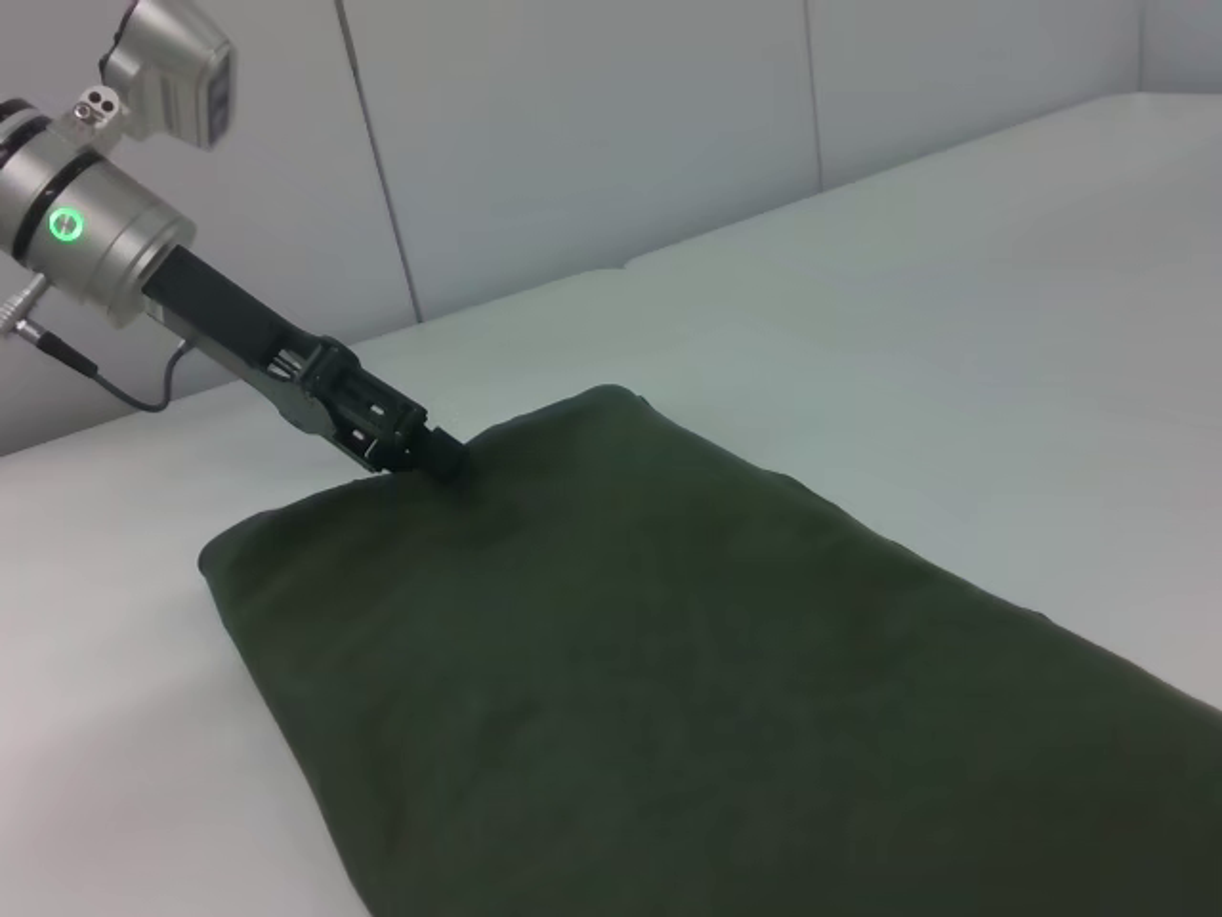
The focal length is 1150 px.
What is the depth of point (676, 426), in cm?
58.5
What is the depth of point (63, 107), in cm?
72.6
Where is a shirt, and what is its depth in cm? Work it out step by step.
Location: (650, 667)
Opposite edges: (239, 650), (1104, 650)
Size in the image = 1104 - 239 = 865 px
Physical size ≈ 32.5 cm
Distance = focal length × physical size / size in the image = 1150 × 32.5 / 865 = 43.2 cm
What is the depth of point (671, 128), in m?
0.927
